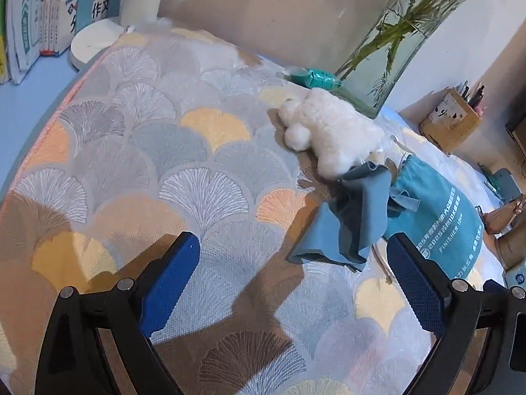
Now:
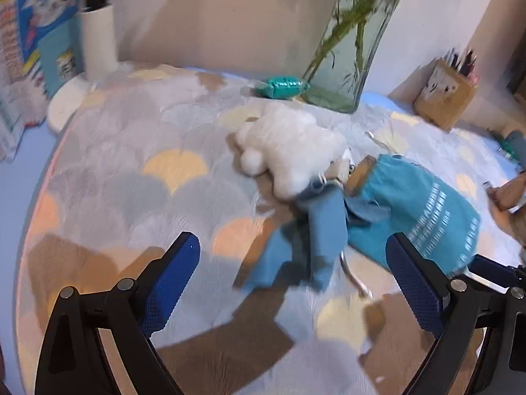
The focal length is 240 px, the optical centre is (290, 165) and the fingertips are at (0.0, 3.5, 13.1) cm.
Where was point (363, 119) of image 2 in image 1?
[382, 126]
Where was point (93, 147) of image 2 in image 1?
[125, 86]
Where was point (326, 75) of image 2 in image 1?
[354, 79]
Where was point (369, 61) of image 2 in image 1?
[399, 74]
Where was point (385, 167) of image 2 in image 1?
[415, 165]
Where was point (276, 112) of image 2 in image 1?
[324, 97]
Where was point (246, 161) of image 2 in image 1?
[292, 135]
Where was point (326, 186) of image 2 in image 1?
[379, 166]
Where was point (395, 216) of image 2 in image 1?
[420, 211]
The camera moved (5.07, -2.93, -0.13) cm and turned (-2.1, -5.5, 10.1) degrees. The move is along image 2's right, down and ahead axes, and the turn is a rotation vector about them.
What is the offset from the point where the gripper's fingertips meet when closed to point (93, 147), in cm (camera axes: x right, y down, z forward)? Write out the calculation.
Match in image 1: (125, 86)
Lens distortion: too large to triangulate
Depth by eye ≈ 15.8 cm
Right of the camera ≈ -17.5 cm
Down from the camera ≈ -1.6 cm
From the fingertips = (right, down, depth) − fingertips = (-17.5, -1.6, 15.8) − (0.0, 3.5, 13.1) = (-17.5, -5.1, 2.7) cm
Between the fingers? no
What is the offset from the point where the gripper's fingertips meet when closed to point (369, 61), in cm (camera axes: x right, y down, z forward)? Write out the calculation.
Match in image 1: (399, 74)
Lens distortion: too large to triangulate
Depth by eye ≈ 28.4 cm
Right of the camera ≈ 10.4 cm
Down from the camera ≈ -13.8 cm
From the fingertips = (right, down, depth) − fingertips = (10.4, -13.8, 28.4) − (0.0, 3.5, 13.1) = (10.4, -17.3, 15.3) cm
Between the fingers? no
